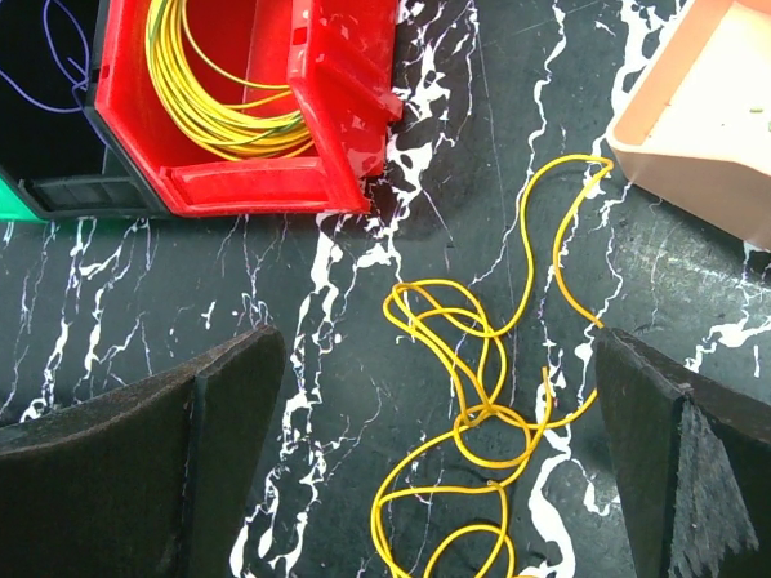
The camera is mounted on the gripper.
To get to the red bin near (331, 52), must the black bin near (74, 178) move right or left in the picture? right
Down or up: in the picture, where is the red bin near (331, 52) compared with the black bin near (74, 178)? up
